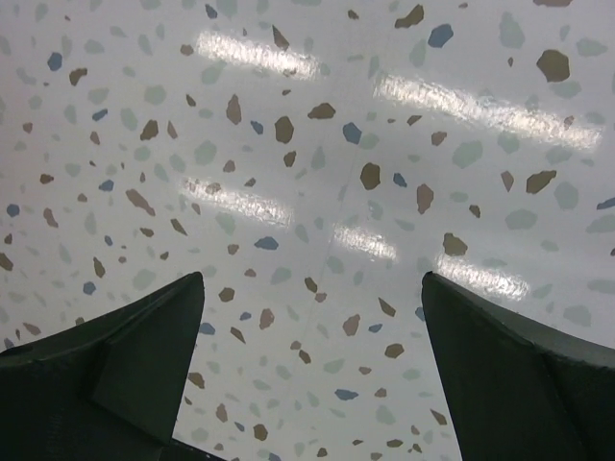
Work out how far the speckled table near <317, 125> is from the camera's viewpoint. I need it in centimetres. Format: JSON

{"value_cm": 26.8}

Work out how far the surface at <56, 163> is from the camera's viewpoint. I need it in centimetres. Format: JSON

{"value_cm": 32.4}

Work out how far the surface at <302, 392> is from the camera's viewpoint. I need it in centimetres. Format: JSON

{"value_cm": 33.1}

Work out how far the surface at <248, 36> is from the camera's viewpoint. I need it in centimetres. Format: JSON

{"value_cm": 26.2}

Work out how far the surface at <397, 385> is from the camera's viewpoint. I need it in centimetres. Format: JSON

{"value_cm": 31.0}

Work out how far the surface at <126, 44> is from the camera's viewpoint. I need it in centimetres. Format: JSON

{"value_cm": 28.2}

